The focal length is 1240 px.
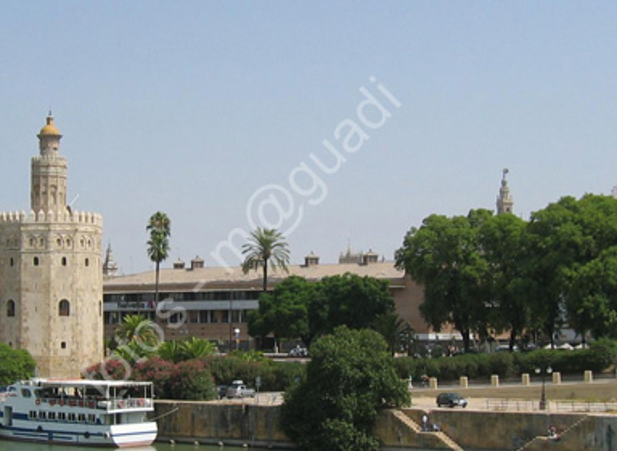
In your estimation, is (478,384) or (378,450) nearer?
(378,450)

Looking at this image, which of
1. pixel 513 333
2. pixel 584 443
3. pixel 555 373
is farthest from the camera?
pixel 513 333

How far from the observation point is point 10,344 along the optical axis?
66976 mm

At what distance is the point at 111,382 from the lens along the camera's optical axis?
48950 millimetres

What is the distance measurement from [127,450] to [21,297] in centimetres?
2123

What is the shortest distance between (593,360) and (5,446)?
24304 millimetres

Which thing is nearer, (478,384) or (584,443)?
(584,443)

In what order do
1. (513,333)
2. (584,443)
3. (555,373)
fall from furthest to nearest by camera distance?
(513,333) → (555,373) → (584,443)

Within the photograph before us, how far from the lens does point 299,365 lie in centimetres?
5781

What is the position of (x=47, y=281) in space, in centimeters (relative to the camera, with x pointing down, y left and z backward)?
(307, 1427, -6736)

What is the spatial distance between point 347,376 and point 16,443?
15.6 meters

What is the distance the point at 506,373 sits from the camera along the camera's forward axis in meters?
53.1

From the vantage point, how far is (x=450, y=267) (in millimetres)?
63863

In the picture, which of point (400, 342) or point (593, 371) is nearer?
point (593, 371)

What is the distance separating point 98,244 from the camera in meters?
69.8

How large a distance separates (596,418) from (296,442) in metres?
11.0

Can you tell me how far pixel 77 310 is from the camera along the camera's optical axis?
6746 cm

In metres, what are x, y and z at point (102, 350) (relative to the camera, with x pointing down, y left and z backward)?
(6.95, 11.44, -68.34)

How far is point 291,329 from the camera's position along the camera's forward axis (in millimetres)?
72285

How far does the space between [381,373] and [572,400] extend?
25.3 feet

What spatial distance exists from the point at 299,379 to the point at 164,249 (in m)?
30.8

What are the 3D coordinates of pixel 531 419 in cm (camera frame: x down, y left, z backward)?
(668, -762, -4298)

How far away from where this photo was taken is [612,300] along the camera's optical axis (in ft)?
178
